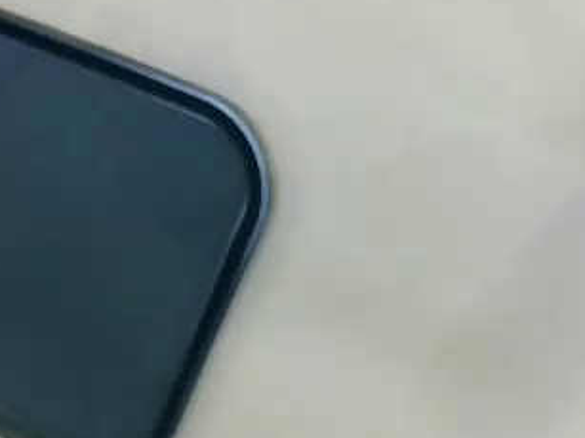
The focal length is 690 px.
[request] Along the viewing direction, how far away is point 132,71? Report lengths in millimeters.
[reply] 381 mm
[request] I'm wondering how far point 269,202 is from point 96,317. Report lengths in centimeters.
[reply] 13.3 cm
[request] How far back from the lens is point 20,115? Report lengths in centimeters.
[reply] 40.3 cm
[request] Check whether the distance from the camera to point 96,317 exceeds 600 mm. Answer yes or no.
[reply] no
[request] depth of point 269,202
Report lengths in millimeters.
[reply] 386 mm
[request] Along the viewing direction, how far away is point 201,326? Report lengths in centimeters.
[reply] 40.8 cm
